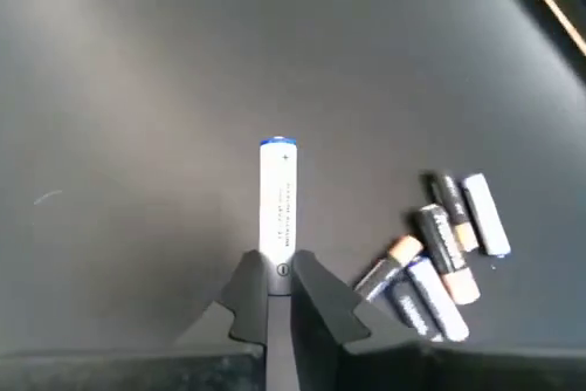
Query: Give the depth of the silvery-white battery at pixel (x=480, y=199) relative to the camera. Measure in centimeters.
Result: The depth is 19cm.
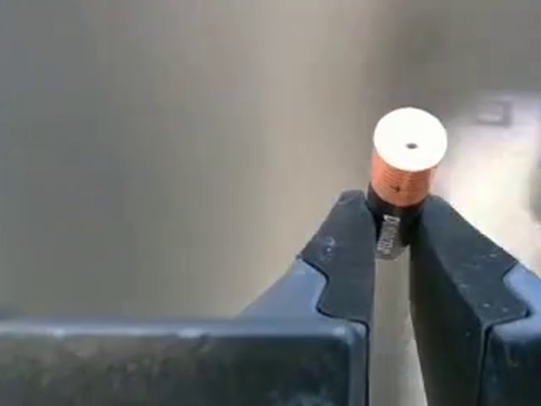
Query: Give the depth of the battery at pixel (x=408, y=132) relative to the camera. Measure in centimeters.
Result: The depth is 9cm.
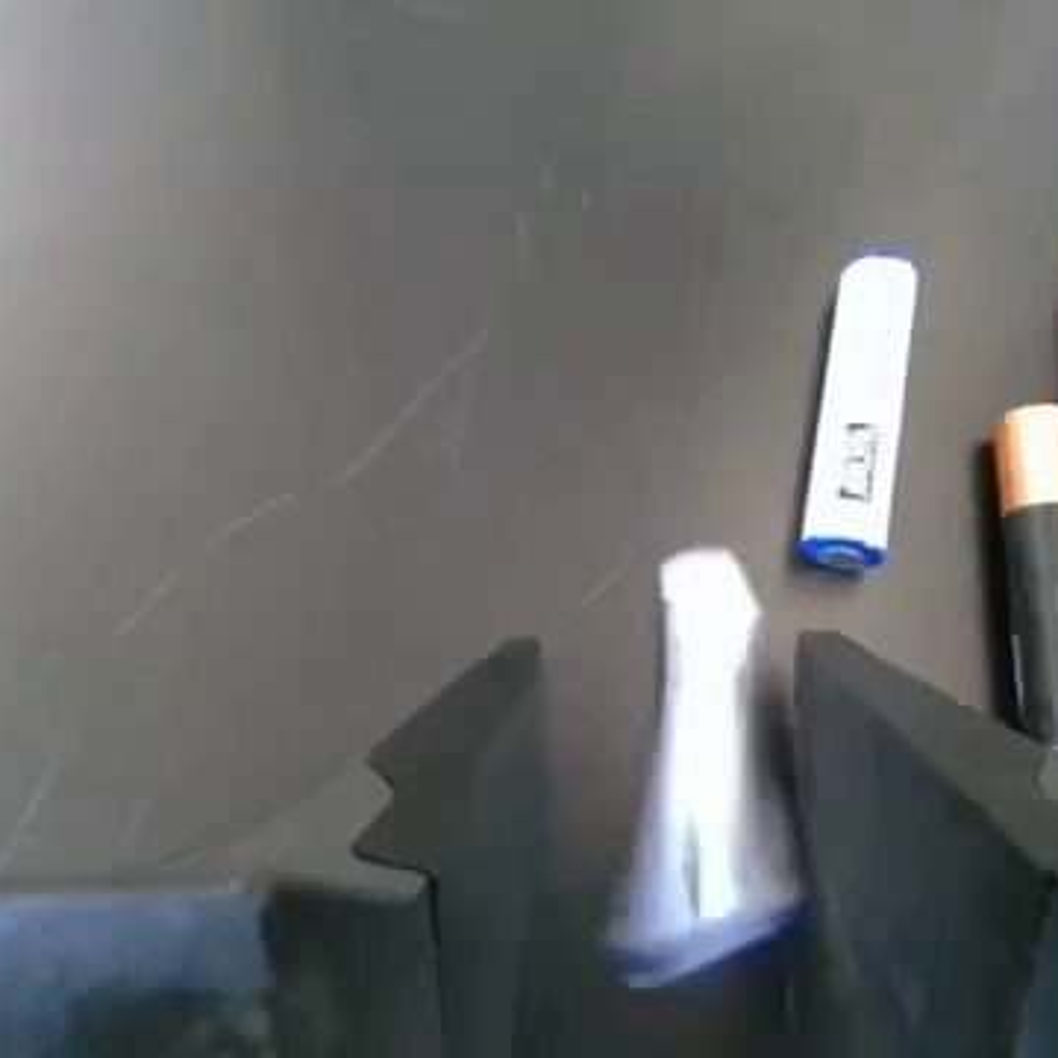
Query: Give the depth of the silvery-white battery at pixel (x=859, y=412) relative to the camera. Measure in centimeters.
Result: The depth is 13cm.
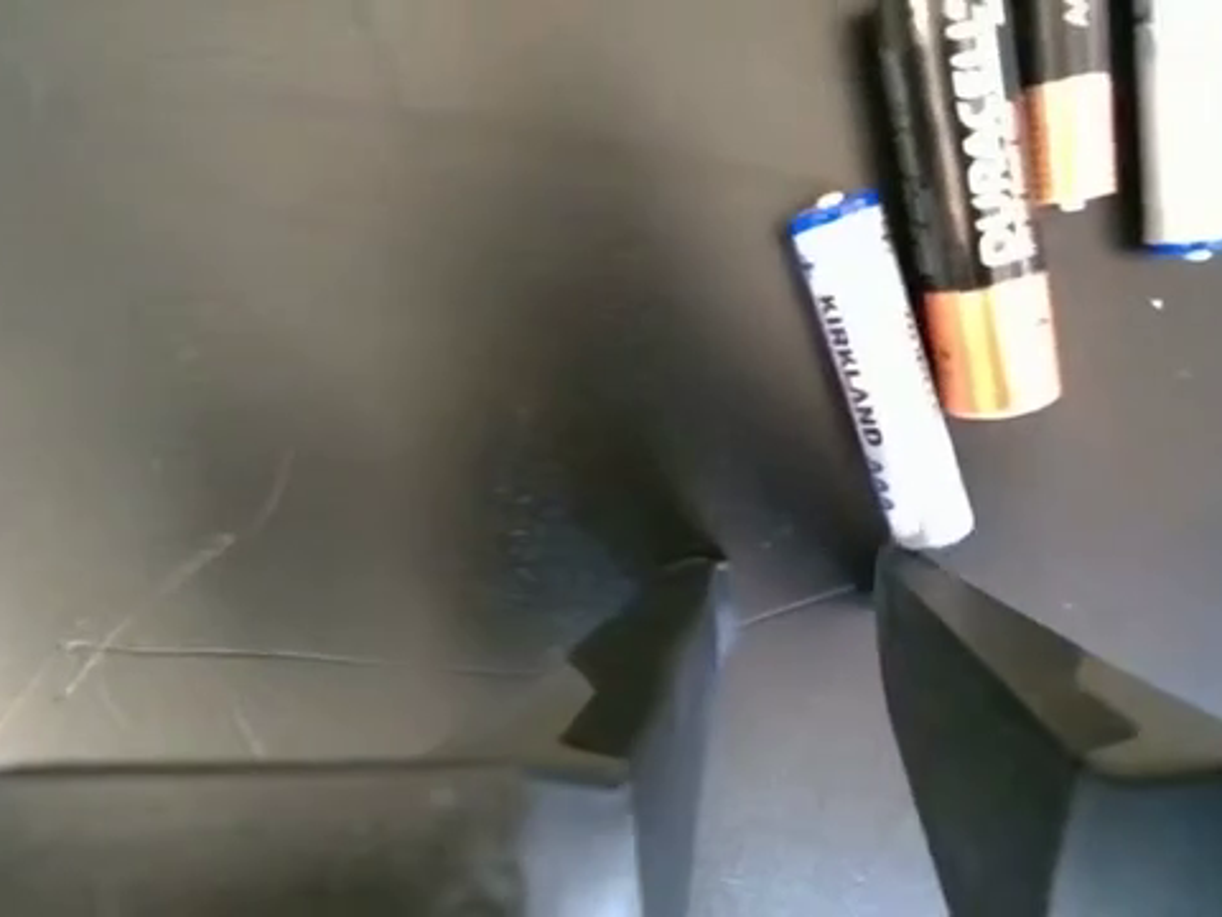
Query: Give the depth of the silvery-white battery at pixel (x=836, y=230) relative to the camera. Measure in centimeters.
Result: The depth is 9cm.
